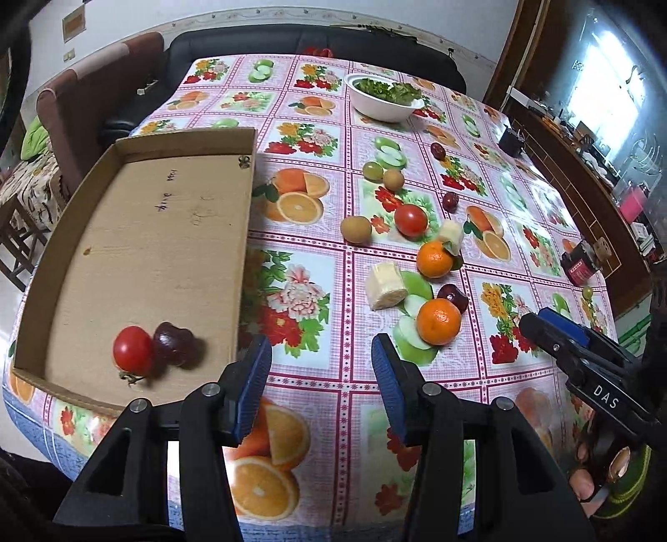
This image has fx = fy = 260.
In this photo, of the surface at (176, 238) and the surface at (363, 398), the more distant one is the surface at (176, 238).
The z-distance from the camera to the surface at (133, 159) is 25.2 centimetres.
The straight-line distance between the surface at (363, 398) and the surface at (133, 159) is 38.2 centimetres.
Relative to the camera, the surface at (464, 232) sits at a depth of 27.0 centimetres.
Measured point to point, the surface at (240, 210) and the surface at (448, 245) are 19.3 centimetres apart.
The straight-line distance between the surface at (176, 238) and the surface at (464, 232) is 31.0 centimetres.
